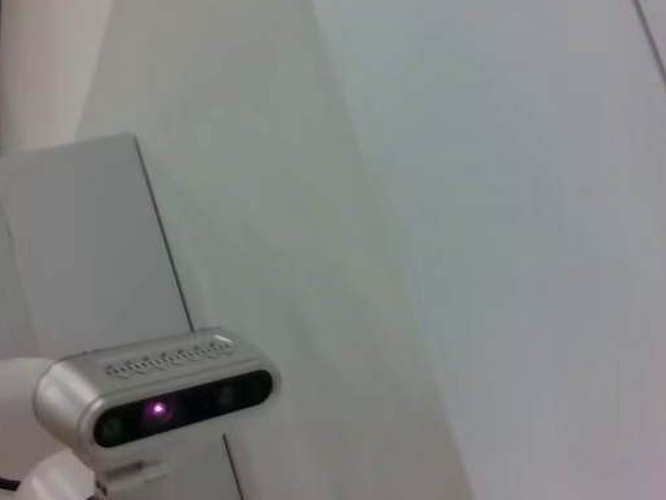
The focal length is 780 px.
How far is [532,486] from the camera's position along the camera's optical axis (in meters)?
0.720

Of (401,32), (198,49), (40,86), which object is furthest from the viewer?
(40,86)

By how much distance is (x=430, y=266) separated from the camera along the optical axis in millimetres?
786

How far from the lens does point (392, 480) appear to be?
1.115 metres

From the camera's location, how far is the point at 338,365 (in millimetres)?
1198

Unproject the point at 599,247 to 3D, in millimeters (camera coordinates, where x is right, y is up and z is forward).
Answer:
(202, 2, 594)

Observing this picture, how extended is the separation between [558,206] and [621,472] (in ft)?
0.705

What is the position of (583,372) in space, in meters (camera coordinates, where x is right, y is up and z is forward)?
(0.201, -0.098, 0.634)

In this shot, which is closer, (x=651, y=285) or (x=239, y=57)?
(x=651, y=285)

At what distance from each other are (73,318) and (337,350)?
779 mm

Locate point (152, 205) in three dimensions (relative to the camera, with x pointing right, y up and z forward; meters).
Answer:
(-0.425, 0.106, 1.829)

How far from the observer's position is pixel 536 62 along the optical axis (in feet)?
2.011

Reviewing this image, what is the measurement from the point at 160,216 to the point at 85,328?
309 mm

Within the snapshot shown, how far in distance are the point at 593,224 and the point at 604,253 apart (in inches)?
0.94

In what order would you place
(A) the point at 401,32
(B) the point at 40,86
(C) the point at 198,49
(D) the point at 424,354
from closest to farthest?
(A) the point at 401,32
(D) the point at 424,354
(C) the point at 198,49
(B) the point at 40,86

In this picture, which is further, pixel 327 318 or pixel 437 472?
pixel 327 318

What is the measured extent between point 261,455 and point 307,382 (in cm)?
32.5

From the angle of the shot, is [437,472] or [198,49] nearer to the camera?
[437,472]

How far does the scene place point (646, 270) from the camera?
1.848 feet

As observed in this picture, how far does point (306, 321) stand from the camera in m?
1.264

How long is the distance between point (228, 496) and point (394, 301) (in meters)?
0.880

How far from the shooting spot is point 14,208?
173.4 centimetres

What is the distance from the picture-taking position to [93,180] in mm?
1805
